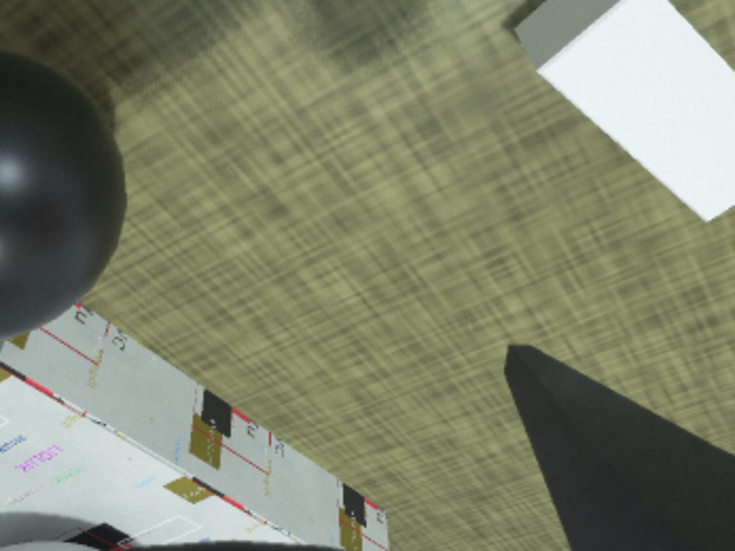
- gripper approach distance the book (metres): 0.09
- side offset from the fingertips to the block near 657,85 (metres; positive means right): 0.09
- gripper-frame vertical shift to the surface at 11,454 (metres; positive means up): -0.10
- the block near 657,85 depth (from camera) (metres): 0.16
- shift to point the gripper at the book (metres; count right and up as positive): (-0.04, -0.10)
